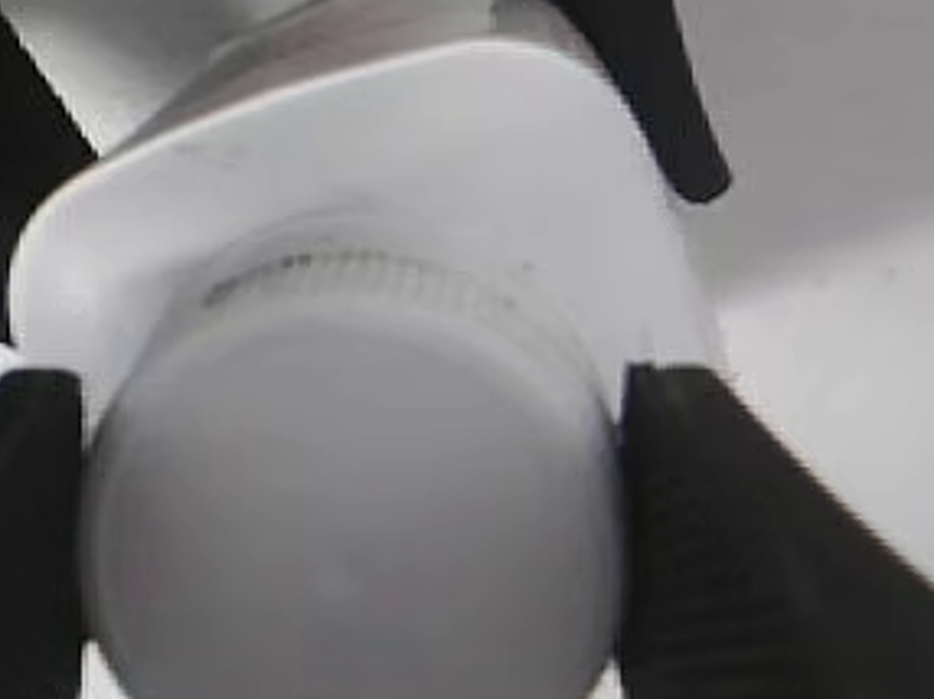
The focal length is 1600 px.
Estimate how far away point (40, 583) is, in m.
0.10
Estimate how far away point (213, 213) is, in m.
0.12
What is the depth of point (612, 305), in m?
0.12
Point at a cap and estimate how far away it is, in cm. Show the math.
Pixel: (351, 579)
Edges: (86, 529), (618, 529)
Apparent span = 618 − 86 = 532 px
Real span ≈ 3.3 cm
Depth = focal length × real span / apparent span = 1600 × 3.3 / 532 = 9.9 cm
